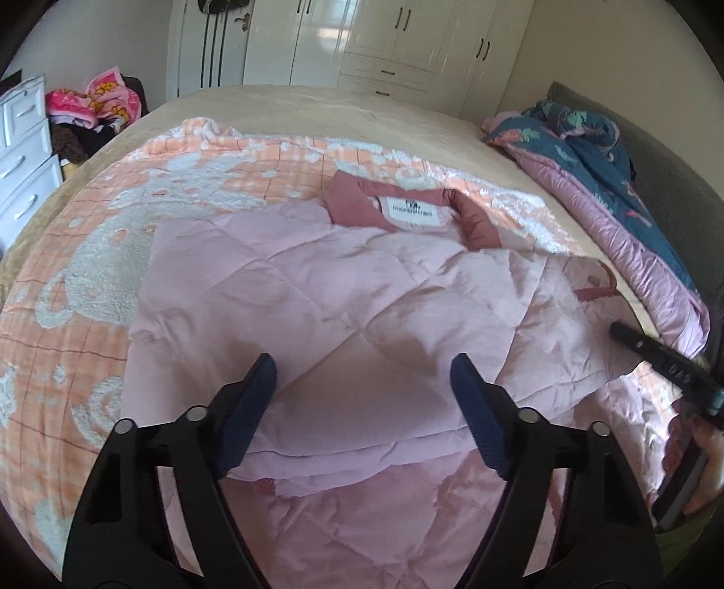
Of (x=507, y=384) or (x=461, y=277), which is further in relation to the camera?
(x=461, y=277)

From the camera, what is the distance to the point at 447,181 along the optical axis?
0.496 metres

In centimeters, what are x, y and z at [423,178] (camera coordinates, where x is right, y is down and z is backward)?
(11.2, -20.0, -47.2)

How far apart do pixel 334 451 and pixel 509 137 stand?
1237 millimetres

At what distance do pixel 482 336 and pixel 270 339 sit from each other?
4.53 inches

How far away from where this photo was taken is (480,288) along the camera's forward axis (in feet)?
0.592

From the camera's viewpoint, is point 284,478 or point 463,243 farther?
point 463,243

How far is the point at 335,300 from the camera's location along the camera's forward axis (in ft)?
0.501

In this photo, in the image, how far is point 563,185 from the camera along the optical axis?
702 millimetres

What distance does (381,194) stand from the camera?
34.6 centimetres

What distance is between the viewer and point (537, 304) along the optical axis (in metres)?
0.183

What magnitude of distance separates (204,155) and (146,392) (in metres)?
0.432

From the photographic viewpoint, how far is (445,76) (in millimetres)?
1864

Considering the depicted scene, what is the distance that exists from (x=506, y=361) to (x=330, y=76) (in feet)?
8.032

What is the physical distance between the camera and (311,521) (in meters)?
0.107

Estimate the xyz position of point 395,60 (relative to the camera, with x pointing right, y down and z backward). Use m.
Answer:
(0.283, -1.903, -1.734)

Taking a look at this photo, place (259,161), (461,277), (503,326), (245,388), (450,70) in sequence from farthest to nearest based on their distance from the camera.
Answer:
(450,70), (259,161), (461,277), (503,326), (245,388)
